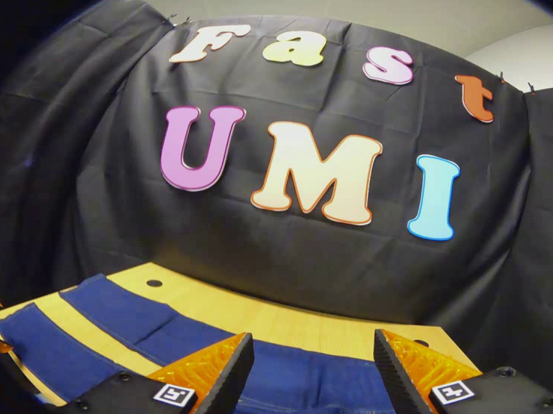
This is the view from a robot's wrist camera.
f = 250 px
<question>I'd like the distance from the camera to pixel 161,330. Report lengths in inches.</question>
<answer>Roughly 16.0 in from the viewpoint.</answer>
<question>What's the camera's distance to pixel 394,130? Report lengths in inches.</question>
<answer>25.4 in.</answer>
<question>Let me know the depth of pixel 301,326. Report lengths in inches.</question>
<answer>22.3 in from the camera.</answer>
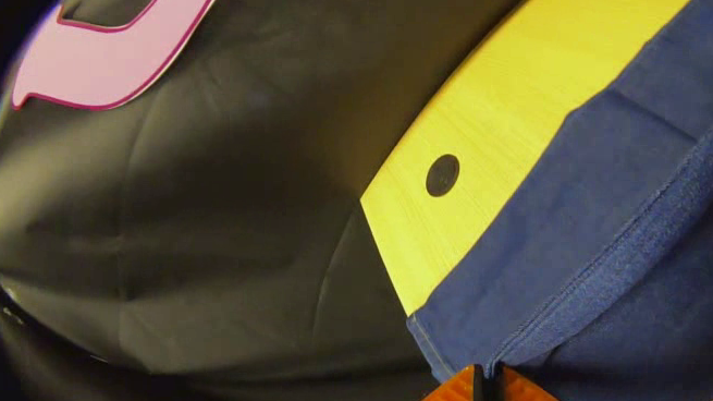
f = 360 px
<question>I'd like the distance from the camera to pixel 213,365. Report lengths in inches.</question>
<answer>Roughly 21.9 in from the viewpoint.</answer>
<question>What's the camera's distance to pixel 336,81? Report lengths in inches.</question>
<answer>15.3 in.</answer>
<question>Let me know the depth of pixel 530,74. Report lengths in inches.</question>
<answer>12.5 in from the camera.</answer>
